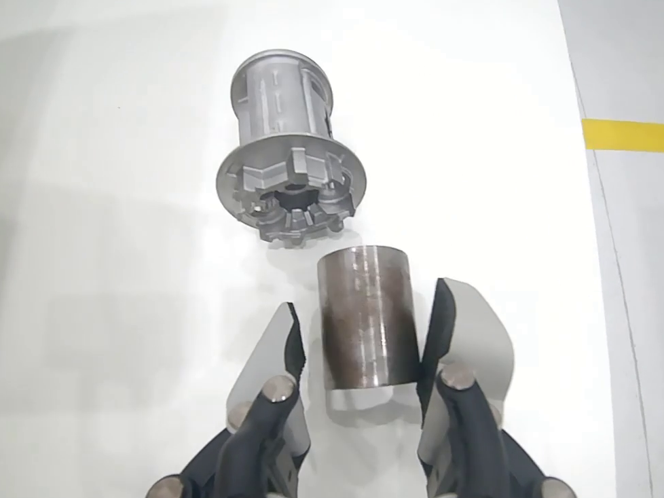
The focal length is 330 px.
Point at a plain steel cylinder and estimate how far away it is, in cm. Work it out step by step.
Location: (366, 294)
Edges: (363, 246), (373, 387)
Size in the image = √((373 − 363)² + (387 − 246)²) = 141 px
True size ≈ 4.7 cm
Distance = focal length × true size ÷ size in the image = 330 × 4.7 ÷ 141 = 11.0 cm
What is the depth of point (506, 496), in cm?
6.3
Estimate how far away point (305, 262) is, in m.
0.159
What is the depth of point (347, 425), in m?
0.145
